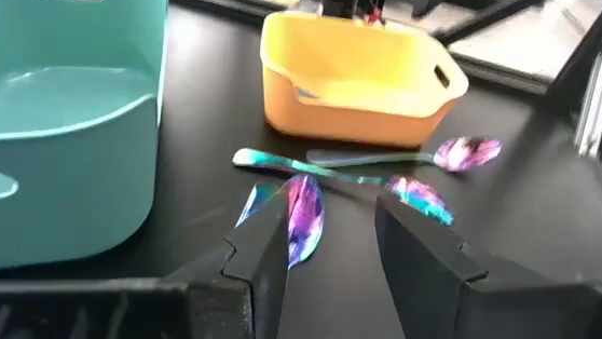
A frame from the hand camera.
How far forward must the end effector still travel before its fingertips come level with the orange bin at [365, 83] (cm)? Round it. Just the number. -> 35
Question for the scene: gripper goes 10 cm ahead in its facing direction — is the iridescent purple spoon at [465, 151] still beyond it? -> Yes
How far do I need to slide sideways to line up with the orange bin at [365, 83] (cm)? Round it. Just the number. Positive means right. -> +7
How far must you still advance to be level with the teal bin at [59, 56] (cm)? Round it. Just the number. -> 28
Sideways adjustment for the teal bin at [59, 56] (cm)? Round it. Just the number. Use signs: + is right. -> -27
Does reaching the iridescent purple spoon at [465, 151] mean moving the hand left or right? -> right
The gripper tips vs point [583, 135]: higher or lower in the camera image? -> Lower
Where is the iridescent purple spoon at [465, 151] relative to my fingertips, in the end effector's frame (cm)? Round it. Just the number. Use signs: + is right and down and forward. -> [+15, +6, +22]
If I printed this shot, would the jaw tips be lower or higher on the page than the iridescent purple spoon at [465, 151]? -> Lower
